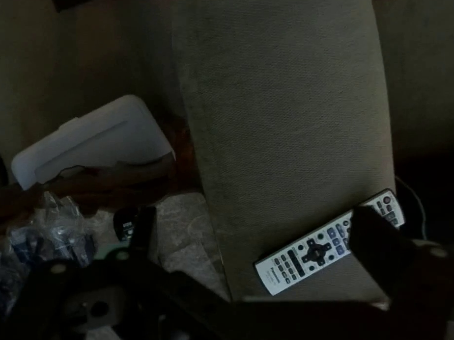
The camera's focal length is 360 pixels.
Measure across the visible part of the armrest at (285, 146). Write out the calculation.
Physical size ≈ 25.7 cm
Edges: (195, 154), (391, 138)
Size in pixels = √((391 - 195)² + (154 - 138)²) = 197 px
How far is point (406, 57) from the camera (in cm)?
68.1
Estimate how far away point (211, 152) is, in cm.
47.4
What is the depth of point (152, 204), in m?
0.59
